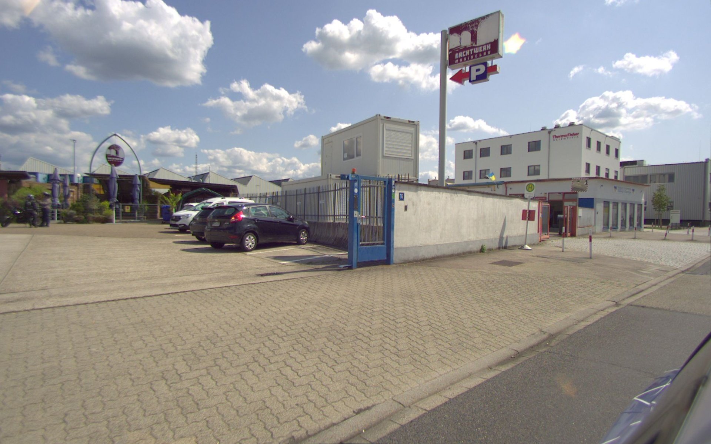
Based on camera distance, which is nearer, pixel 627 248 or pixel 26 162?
pixel 627 248

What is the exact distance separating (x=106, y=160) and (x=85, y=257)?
2955cm

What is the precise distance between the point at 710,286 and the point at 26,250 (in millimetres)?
17416

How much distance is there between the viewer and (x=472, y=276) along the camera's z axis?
7902mm

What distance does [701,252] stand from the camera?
16609mm

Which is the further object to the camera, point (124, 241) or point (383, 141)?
point (383, 141)

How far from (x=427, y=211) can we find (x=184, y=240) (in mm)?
9756

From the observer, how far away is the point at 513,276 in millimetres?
8152

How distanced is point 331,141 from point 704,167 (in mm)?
71744

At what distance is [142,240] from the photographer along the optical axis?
45.9 ft

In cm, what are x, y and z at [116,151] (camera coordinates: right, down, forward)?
(-2163, -584, 3386)

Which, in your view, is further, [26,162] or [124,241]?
[26,162]

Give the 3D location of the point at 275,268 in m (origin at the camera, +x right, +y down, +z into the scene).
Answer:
(-1.71, 1.10, 8.32)

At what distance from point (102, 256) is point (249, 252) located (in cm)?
369

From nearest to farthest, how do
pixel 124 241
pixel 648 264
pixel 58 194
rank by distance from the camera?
pixel 648 264 < pixel 124 241 < pixel 58 194

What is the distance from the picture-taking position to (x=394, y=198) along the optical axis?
897 cm

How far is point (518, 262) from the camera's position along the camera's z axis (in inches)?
410

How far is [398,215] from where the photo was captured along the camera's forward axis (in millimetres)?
9096

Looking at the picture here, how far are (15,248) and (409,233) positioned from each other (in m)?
11.4

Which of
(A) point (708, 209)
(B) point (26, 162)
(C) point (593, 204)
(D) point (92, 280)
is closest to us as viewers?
(D) point (92, 280)

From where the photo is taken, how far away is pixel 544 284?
7.70 m

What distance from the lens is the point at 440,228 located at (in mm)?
10472

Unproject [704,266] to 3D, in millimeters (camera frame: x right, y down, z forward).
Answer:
(11987, 1590, 12460)
